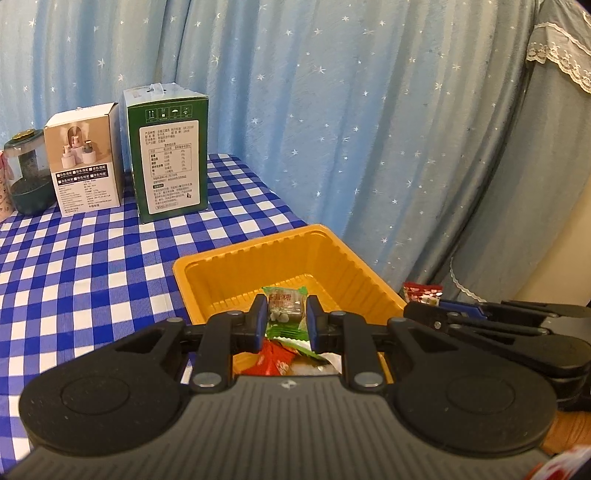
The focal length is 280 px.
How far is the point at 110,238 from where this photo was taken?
15.26 inches

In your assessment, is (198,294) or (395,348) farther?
(198,294)

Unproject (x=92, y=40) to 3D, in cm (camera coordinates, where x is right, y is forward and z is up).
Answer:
(-53.6, 46.5, 53.0)

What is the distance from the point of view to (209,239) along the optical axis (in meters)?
0.43

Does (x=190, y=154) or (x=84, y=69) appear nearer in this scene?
(x=190, y=154)

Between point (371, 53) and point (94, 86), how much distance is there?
82.4 centimetres

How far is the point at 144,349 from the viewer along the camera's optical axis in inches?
3.01

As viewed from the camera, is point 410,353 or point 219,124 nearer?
point 410,353

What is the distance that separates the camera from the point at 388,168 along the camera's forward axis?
0.91m

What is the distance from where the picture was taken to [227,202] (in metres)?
0.53

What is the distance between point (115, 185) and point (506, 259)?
4.165 feet

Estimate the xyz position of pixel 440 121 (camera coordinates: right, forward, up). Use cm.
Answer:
(53.5, 80.2, 39.4)

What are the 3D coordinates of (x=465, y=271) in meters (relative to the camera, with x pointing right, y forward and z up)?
(0.771, 1.014, -0.163)

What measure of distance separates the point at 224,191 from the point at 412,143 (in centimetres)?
67.1

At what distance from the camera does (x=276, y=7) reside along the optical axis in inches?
21.20

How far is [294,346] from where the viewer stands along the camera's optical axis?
0.904 feet

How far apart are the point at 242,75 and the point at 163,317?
0.64m

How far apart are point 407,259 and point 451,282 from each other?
244mm

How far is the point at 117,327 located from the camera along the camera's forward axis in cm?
27.4

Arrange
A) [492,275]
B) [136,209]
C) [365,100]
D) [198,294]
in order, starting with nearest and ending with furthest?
[198,294]
[136,209]
[365,100]
[492,275]

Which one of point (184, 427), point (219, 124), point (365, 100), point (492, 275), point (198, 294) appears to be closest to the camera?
point (184, 427)

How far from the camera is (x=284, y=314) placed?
14.1 centimetres

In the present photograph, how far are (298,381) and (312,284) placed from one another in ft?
1.08
